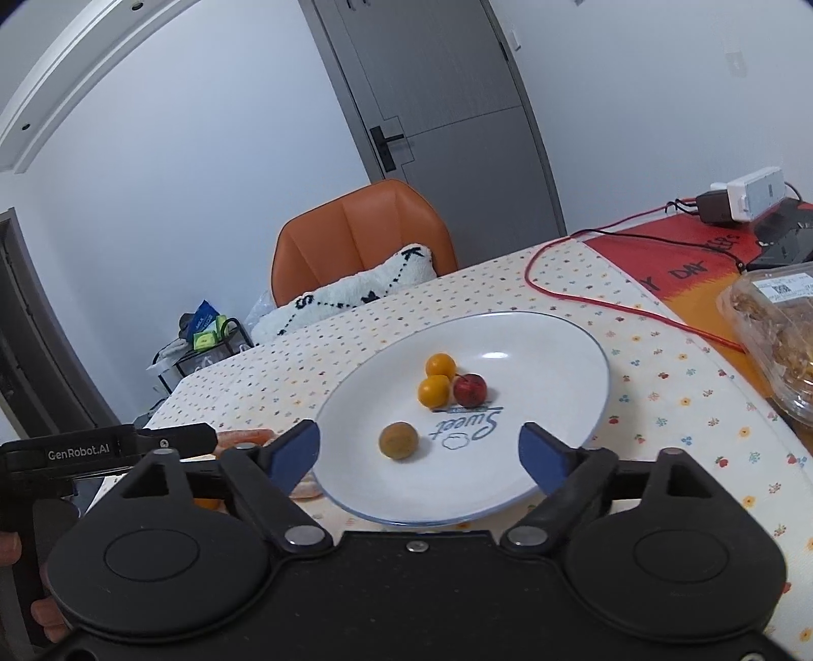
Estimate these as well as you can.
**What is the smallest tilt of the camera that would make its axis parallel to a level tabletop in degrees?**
24°

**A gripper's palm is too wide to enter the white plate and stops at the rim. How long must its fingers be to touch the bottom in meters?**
0.033 m

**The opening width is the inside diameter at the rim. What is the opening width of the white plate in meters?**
0.194 m

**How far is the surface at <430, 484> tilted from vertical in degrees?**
89°

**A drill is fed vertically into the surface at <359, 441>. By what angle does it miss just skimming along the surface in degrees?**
52°

